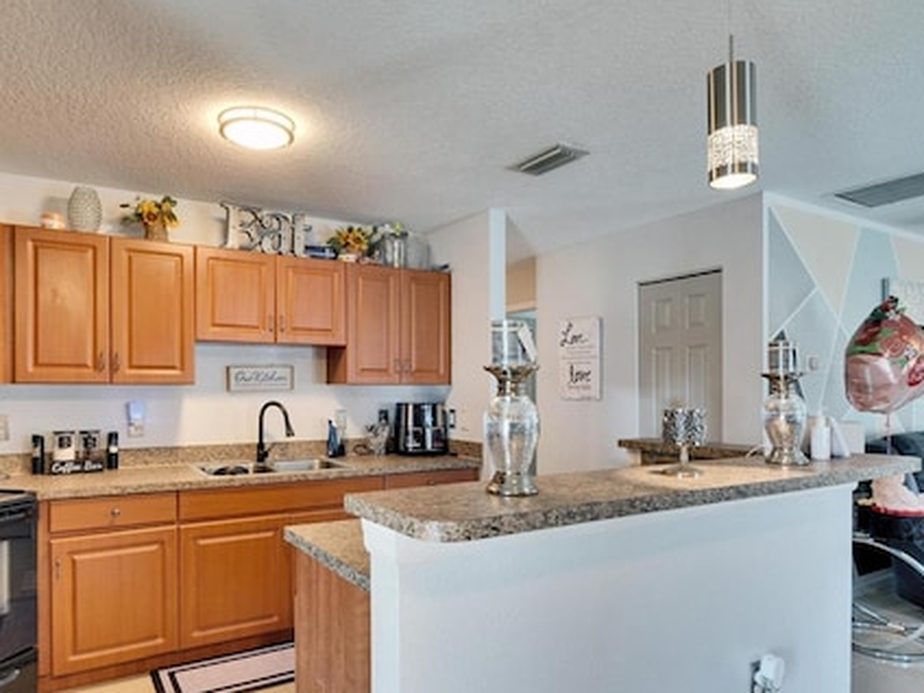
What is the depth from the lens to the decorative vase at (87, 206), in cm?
302.7
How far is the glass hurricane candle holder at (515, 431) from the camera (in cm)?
139.0
